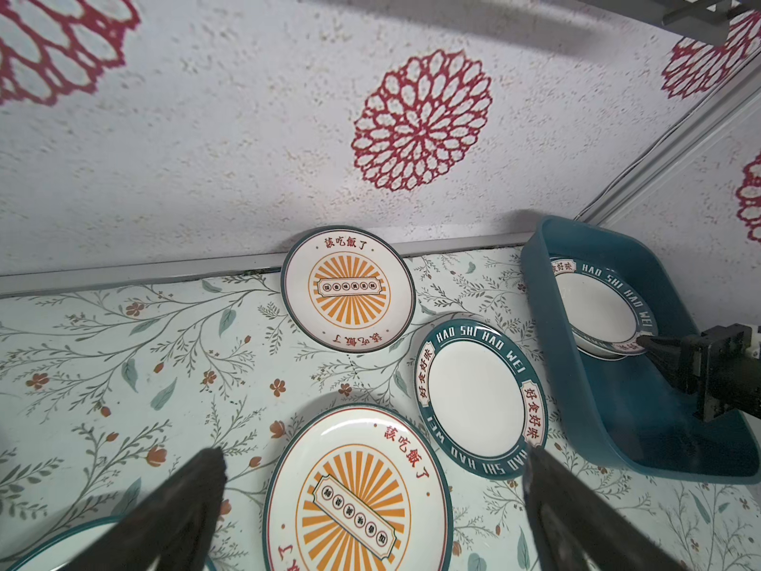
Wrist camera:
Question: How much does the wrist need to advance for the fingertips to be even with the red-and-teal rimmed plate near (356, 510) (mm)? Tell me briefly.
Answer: Around 122 millimeters to go.

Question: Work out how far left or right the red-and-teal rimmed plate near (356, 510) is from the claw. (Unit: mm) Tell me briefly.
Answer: Looks like 12 millimeters to the left.

